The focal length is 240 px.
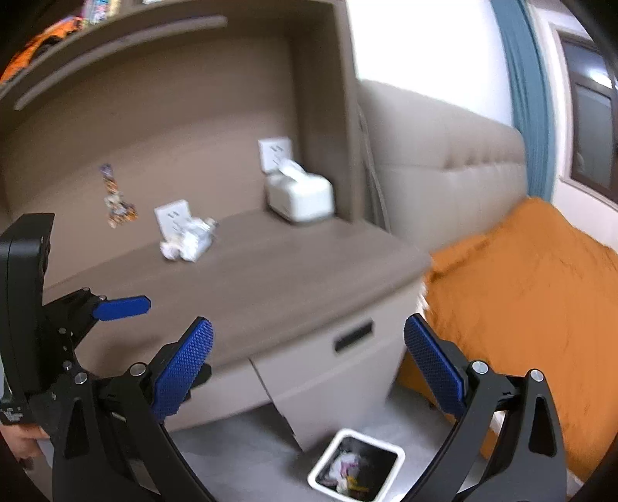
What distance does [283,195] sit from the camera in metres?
0.523

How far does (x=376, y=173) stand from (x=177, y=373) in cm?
67.4

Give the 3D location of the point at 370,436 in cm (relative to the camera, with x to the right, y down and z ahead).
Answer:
(24.6, 71.6, 70.2)

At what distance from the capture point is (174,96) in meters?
0.401

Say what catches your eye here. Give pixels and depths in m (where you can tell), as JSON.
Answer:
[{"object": "socket", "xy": [173, 216], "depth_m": 0.524}, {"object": "bin", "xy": [393, 454]}]

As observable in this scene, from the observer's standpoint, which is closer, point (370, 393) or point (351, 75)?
point (351, 75)

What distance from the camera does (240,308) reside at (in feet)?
1.010

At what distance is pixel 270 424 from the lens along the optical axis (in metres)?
0.788

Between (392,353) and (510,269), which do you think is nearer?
(392,353)

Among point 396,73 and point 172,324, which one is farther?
point 396,73

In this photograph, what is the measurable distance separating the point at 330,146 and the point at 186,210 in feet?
1.246

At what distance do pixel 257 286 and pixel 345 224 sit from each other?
25.2 centimetres

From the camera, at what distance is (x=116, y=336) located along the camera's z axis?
0.843 ft

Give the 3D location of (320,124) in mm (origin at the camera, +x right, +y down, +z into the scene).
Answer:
(29, -295, 487)

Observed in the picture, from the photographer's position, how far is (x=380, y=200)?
0.661m

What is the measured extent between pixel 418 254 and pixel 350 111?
0.295m

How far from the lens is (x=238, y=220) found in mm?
583

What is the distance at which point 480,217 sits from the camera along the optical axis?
32.62 inches
